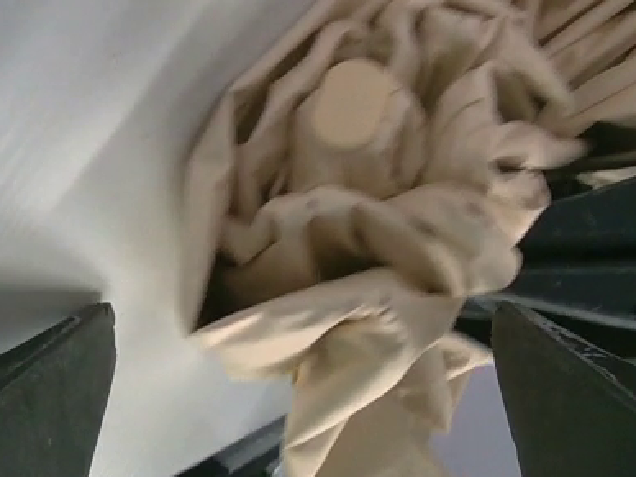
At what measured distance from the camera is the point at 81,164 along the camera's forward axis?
0.110 m

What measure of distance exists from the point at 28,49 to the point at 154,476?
0.248 metres

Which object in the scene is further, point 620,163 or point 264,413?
point 264,413

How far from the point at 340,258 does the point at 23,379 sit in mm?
63

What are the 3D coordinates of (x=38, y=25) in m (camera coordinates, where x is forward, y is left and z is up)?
(0.085, 0.038, 0.029)

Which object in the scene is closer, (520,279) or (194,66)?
(194,66)

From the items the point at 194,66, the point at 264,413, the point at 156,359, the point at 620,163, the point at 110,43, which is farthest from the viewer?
the point at 264,413

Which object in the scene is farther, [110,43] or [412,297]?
[412,297]

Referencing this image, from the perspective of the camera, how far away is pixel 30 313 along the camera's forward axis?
0.126 meters

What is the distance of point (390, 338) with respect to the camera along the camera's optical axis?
0.130 m

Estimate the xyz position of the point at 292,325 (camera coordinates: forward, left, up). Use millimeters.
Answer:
(127, 5, -17)

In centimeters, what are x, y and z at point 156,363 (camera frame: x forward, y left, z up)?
(20.0, 5.1, -3.9)

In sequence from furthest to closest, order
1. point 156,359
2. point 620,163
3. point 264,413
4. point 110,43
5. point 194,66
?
point 264,413
point 156,359
point 620,163
point 194,66
point 110,43

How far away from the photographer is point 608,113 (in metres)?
0.155

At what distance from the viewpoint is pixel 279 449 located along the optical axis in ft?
1.860

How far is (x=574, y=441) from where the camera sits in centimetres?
10.6

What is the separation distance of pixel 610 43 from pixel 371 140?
8.3 cm

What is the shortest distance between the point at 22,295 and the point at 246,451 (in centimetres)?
39.1

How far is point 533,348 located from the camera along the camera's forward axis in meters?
0.125

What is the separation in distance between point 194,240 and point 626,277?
105 millimetres

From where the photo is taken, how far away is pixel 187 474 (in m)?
0.381

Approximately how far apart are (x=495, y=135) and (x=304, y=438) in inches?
3.32

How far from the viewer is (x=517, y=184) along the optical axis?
0.130m
